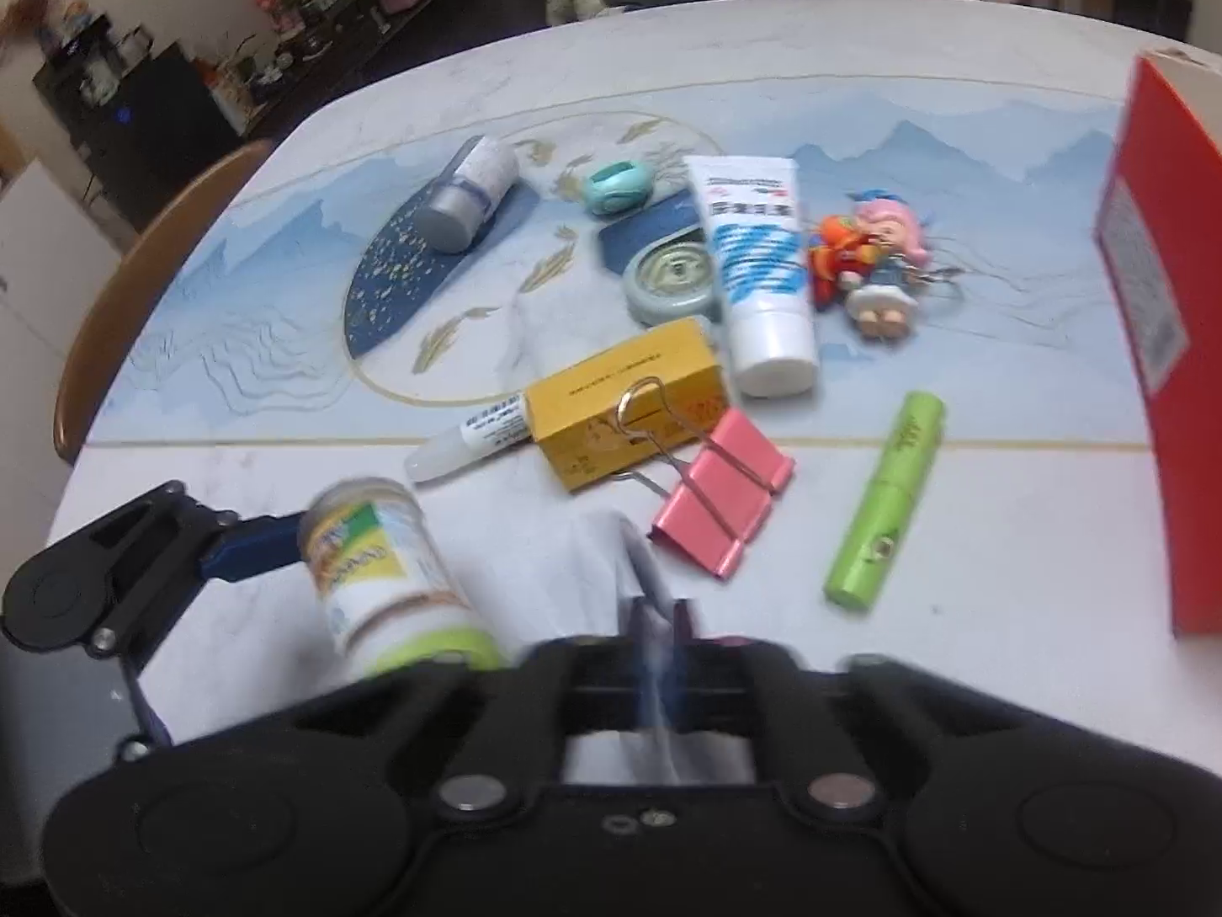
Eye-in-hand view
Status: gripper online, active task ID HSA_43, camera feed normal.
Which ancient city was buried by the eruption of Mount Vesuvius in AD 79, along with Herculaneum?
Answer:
Pompeii was buried by that eruption.
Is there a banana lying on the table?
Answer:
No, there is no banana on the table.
Does the yellow box at (638,415) stretch wider than 80 mm? True or false?
Answer:
false
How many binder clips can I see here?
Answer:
There is one binder clip.
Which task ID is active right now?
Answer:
The active task ID is HSA_43.
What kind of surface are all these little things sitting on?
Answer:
They are on a pale tabletop decorated with a blue mountain design.
